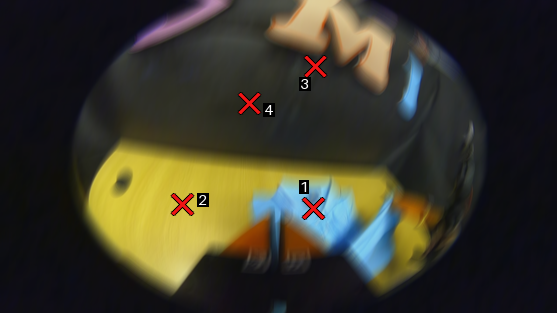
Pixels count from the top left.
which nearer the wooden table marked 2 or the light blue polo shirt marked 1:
The wooden table.
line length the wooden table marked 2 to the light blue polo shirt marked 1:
26 centimetres.
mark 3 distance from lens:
19 centimetres.
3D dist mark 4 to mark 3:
14 centimetres.
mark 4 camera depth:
22 centimetres.
